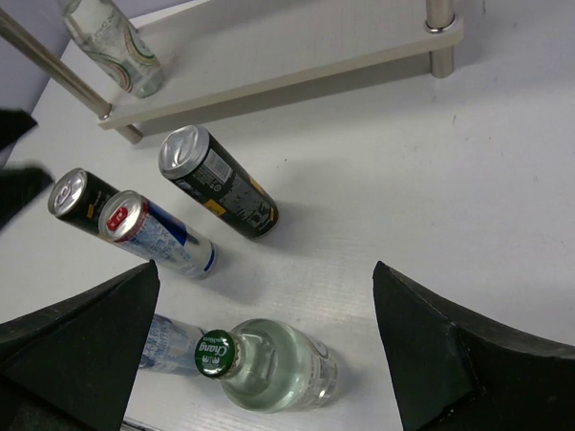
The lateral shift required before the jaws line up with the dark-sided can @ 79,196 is 0.190 m left.
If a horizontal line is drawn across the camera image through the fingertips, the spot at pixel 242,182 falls above it.
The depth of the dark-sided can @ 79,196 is 0.365 m.
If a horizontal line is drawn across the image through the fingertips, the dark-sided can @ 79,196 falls above it.
